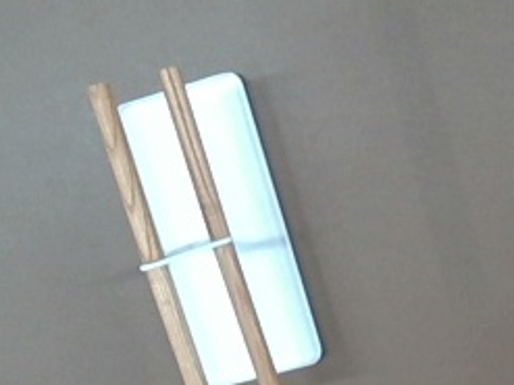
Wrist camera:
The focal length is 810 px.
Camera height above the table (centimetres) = 64
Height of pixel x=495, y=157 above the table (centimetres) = 0
